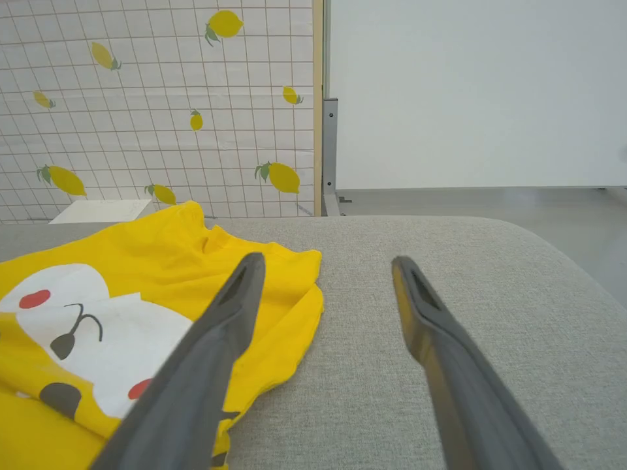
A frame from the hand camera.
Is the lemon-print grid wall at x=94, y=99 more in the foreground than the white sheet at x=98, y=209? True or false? true
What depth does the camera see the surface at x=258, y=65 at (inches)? 28.0 in
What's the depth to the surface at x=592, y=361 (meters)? 0.233 m
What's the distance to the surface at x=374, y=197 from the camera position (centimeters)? 112.2 cm
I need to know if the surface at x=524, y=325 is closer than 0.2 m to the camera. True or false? false
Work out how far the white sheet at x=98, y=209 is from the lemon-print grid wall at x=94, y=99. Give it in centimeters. 28.2 cm
